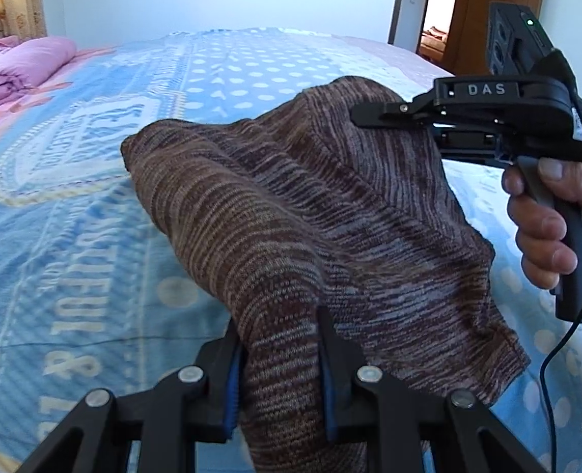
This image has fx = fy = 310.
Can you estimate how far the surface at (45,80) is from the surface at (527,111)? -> 90.0 cm
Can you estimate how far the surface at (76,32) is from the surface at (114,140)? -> 199.6 cm
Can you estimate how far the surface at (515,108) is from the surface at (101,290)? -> 25.9 cm
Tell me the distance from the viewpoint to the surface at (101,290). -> 17.2 cm
